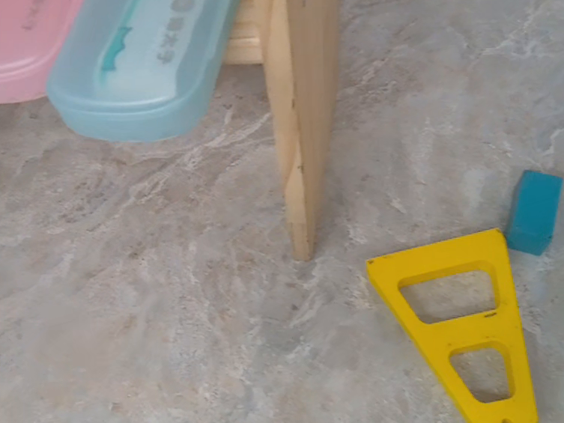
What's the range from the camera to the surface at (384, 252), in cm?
41.1 cm
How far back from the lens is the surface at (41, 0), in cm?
23.3 cm
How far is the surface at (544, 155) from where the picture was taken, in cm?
43.8 cm
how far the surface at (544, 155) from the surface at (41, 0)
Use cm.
38.4 cm
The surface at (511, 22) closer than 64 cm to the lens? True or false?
true
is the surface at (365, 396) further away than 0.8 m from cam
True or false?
false
